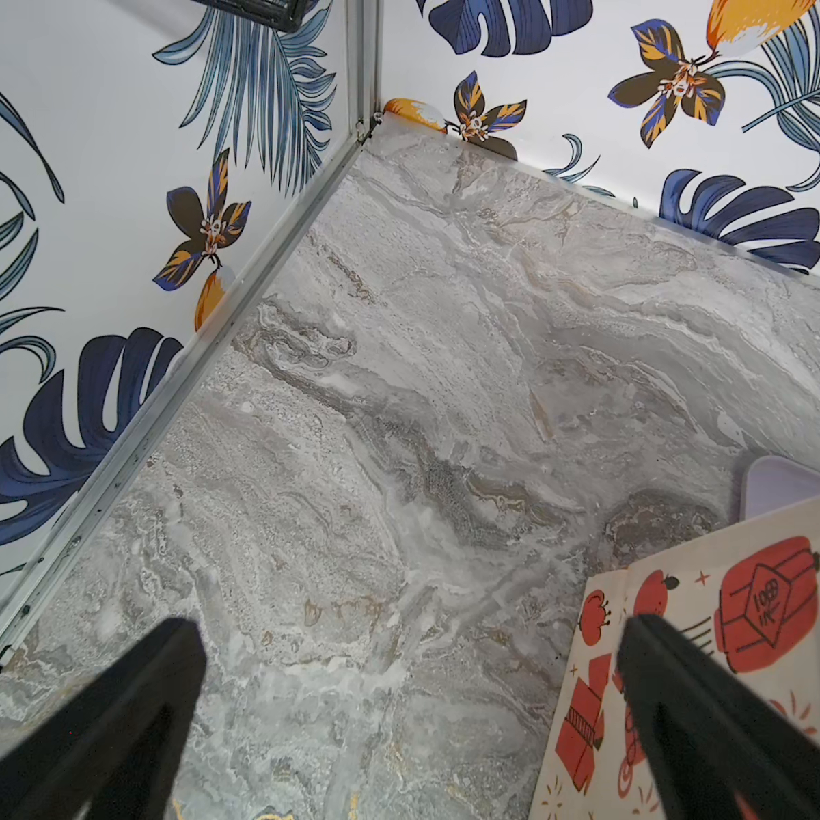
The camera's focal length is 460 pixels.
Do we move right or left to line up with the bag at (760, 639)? right
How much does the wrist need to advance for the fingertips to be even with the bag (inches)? 2.1
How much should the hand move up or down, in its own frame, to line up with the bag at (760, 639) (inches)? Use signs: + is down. 2.9
